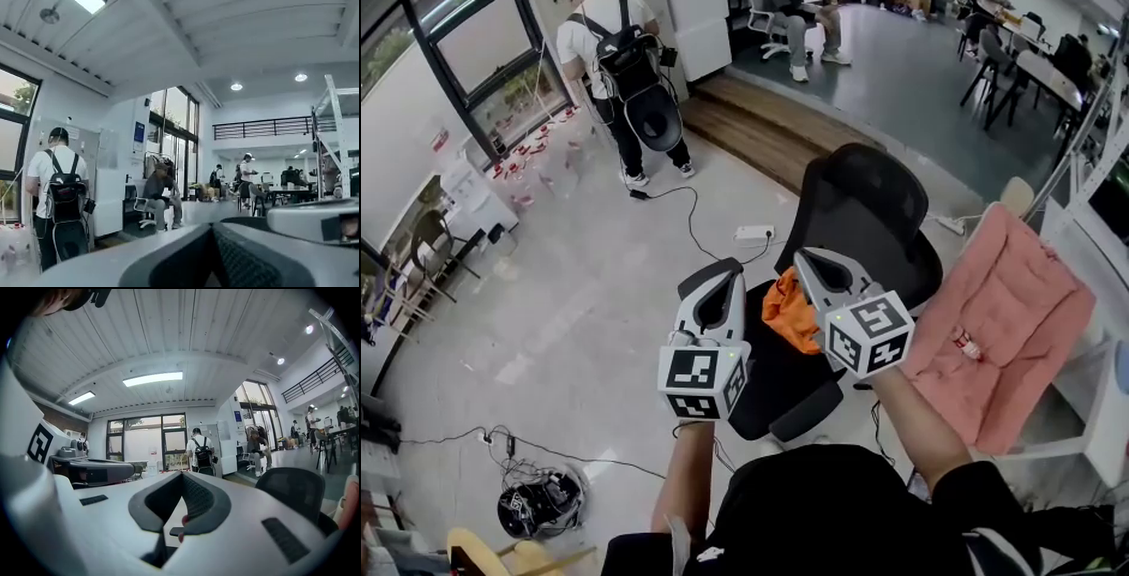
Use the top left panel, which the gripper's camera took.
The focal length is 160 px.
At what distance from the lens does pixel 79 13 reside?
1.49 meters

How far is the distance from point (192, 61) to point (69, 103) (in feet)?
7.17

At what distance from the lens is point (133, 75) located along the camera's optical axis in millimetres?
2802

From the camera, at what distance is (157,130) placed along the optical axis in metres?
4.95

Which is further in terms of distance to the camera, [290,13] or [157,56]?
[157,56]

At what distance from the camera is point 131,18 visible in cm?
161.0

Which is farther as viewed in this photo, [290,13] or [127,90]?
[127,90]

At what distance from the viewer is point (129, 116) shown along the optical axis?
369.0cm

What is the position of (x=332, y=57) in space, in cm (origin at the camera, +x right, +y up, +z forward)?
(182.9, 108.5, 129.8)

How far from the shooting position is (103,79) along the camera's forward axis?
2.97m

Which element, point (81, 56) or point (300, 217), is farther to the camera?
point (81, 56)

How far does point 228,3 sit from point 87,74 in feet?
8.53

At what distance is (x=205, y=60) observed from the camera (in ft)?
7.00

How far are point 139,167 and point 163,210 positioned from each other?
156.9cm

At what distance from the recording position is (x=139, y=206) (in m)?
2.83

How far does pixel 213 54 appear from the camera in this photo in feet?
6.84

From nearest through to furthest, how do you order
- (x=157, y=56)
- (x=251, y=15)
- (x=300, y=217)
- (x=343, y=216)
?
(x=343, y=216)
(x=300, y=217)
(x=251, y=15)
(x=157, y=56)

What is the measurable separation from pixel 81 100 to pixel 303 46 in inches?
140.78

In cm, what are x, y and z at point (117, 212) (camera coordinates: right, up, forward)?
(-108.3, -117.0, 262.3)

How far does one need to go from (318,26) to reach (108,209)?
3.92 m

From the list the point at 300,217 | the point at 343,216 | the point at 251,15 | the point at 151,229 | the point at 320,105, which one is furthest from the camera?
the point at 151,229

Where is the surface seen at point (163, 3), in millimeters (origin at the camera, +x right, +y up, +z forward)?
(-221, 1468, 1404)

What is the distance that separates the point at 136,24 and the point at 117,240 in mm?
3091
